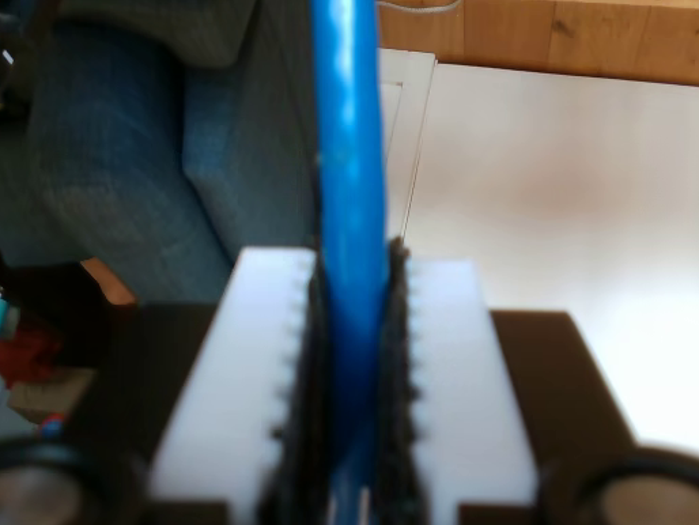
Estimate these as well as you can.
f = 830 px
farthest of point x=176, y=139 and point x=359, y=297: Point x=176, y=139
depth of point x=186, y=110: 1170mm
farther one between point x=298, y=14 and point x=215, y=385: Point x=298, y=14
more distant of point x=64, y=314 / point x=158, y=188: Point x=64, y=314
line length point x=186, y=110 to point x=176, y=139: 61mm
